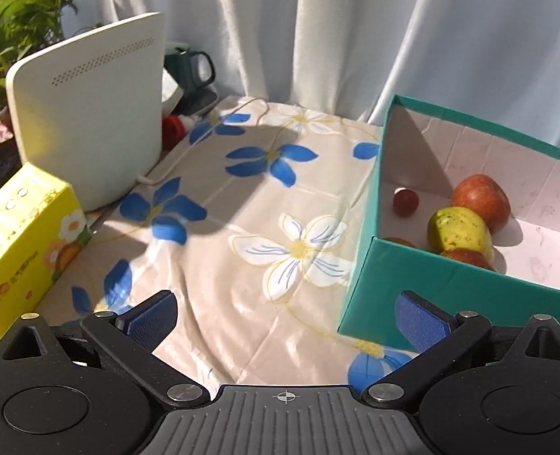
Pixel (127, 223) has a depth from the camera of 0.314 m.
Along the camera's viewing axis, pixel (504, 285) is 0.158 m out.
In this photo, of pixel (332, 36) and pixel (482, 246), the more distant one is pixel (332, 36).
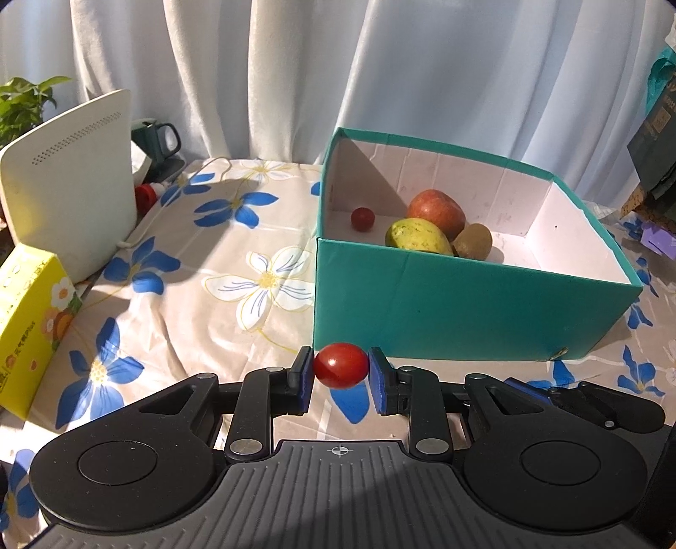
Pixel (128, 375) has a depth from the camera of 0.204 m.
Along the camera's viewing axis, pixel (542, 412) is 0.065 m out.
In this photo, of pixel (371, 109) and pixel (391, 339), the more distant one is pixel (371, 109).
